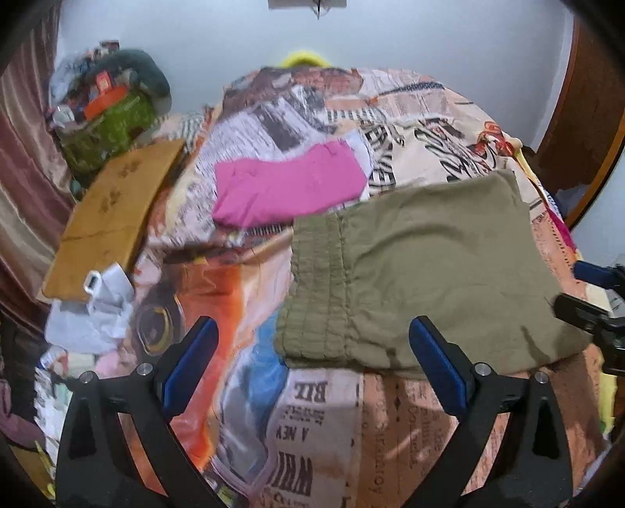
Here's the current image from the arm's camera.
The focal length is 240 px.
Q1. Measured from the camera, is the newspaper-print bedspread near x=313, y=430 farther than the wooden lap board near x=113, y=219? Yes or no?
A1. No

Q2. Compute the depth of the folded pink garment near x=289, y=184 in camera coordinates.
A2. Approx. 39 cm

Q3. Measure the straight-line distance from point x=221, y=365 to the folded pink garment near x=289, y=184.
A3. Approx. 29 cm

Q4. Depth estimate for point x=300, y=160, please.
A4. Approx. 43 cm

Q5. Distance to point x=394, y=63 exceeds distance to point x=309, y=396 by how much?
A5. Approx. 91 cm

Q6. How far is point x=221, y=365 from where the picture was taken?
A6. Approx. 22 cm

Q7. What's the range from the camera to point x=384, y=444?
A7. Approx. 11 cm

